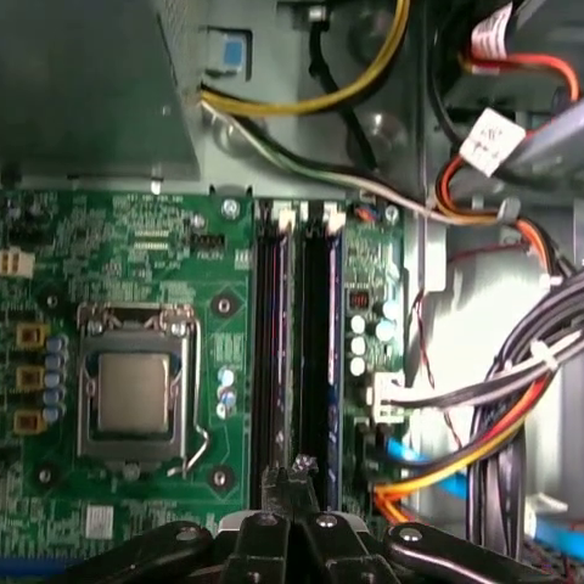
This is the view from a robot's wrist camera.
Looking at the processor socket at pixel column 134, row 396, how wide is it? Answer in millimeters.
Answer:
about 30 millimeters
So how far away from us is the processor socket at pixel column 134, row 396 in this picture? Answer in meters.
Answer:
about 0.204 meters
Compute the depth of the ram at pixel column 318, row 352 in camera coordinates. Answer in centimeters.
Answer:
about 20.5 centimeters
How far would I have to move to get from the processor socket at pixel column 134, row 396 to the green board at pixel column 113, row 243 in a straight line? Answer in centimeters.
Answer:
about 6.7 centimeters
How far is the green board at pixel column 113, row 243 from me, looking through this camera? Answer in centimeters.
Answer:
about 21.3 centimeters
